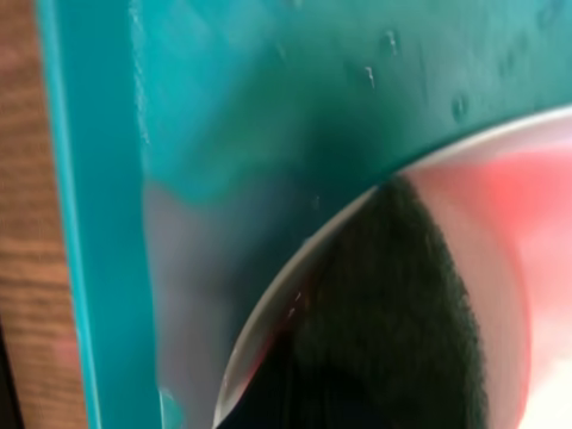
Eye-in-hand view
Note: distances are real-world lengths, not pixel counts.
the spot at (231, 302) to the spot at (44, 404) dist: 8.3 cm
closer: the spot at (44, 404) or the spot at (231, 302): the spot at (231, 302)
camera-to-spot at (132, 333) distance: 11.4 cm
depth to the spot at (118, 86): 10.1 cm
